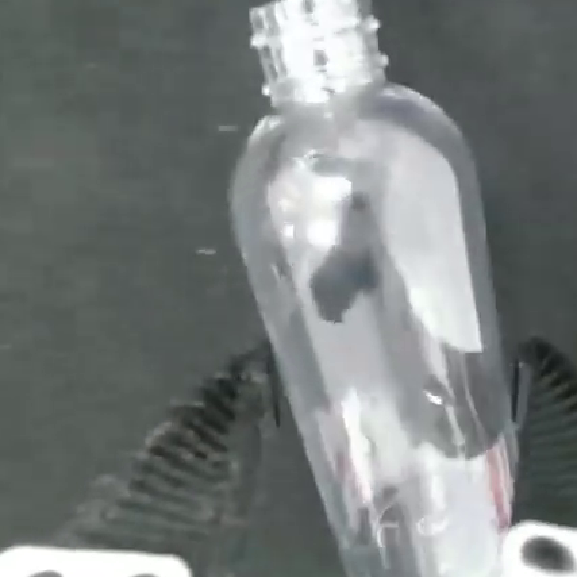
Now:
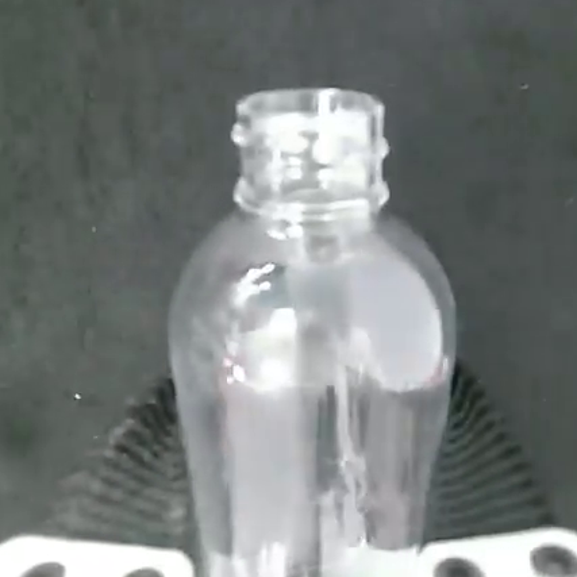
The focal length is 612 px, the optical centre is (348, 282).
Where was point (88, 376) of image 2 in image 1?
[0, 259]
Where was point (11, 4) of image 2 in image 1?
out of view
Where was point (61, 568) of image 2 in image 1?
on the gripper
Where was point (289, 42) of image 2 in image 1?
out of view
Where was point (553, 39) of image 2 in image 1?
out of view
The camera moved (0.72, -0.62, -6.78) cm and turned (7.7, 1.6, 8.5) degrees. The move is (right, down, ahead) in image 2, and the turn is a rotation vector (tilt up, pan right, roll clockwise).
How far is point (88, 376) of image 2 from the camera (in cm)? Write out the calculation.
Same point in image 1: (0, 259)
Lens distortion: small
Without the rotation = (0, 259) rotated by (-7.7, -1.6, -8.5) degrees = (-20, 396)
Shift in x = -20 - 88 = -108 px
Pixels from centre = -20 - 348 = -368 px
Depth = (focal length * move right - pixels from centre * move ahead) / shift = (612 * 0.72 - (-368) * (-6.78)) / (-108) = (440.64 - 2495.04) / (-108) = -2054.4 / (-108) = 19.0 cm
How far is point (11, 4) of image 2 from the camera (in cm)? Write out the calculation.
Same point in image 1: out of view, so can't triangulate
Depth by eye ≈ 16.7 cm
